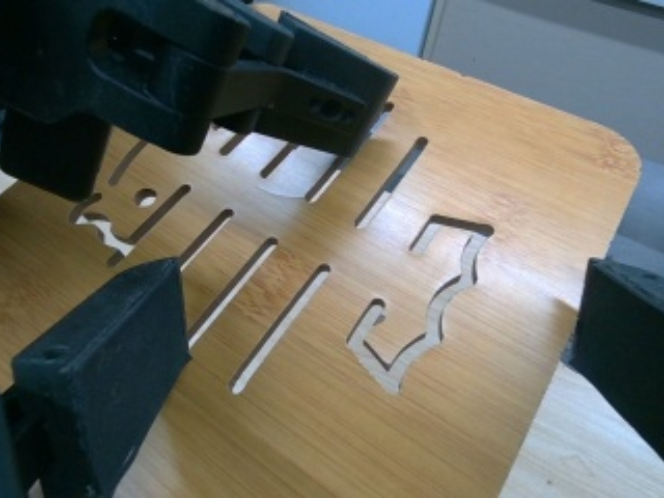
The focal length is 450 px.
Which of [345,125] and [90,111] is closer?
[90,111]

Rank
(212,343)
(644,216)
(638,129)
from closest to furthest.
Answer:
1. (212,343)
2. (638,129)
3. (644,216)

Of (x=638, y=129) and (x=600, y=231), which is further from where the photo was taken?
(x=638, y=129)

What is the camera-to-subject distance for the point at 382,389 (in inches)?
3.28

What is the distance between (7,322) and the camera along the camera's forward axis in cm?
9.8

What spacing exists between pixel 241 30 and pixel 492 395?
2.91 inches

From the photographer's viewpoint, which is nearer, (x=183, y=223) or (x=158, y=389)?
(x=158, y=389)

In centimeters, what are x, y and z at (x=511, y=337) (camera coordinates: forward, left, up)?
(8.5, -3.4, -1.7)

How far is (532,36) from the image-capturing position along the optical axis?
1213mm

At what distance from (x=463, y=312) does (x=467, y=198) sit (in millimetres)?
27

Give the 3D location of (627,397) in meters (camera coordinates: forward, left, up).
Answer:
(0.076, -0.051, -0.025)

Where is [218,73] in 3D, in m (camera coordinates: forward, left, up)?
(0.065, 0.016, 0.025)

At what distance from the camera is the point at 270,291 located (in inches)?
3.77

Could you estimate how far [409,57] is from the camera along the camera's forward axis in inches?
5.46

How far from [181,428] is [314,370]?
2.7 centimetres

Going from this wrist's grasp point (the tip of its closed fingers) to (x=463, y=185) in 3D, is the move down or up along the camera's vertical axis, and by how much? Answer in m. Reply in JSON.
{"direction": "up", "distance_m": 0.021}

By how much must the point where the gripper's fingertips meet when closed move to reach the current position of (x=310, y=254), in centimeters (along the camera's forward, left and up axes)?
(-1.3, 1.6, 0.5)

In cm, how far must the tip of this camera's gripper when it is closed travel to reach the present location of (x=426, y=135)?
3.8

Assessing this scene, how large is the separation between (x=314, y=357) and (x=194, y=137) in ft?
0.151

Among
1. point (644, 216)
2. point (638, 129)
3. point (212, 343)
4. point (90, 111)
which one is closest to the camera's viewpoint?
point (90, 111)

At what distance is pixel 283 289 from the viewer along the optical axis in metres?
0.096

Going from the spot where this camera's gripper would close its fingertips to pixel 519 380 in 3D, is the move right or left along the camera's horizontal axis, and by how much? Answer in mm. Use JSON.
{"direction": "right", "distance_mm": 23}

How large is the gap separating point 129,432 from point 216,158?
7.4 cm

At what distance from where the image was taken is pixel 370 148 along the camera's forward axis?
0.115 meters

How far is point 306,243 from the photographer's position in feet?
0.329

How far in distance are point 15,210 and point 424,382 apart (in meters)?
0.108

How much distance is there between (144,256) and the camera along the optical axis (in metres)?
0.103
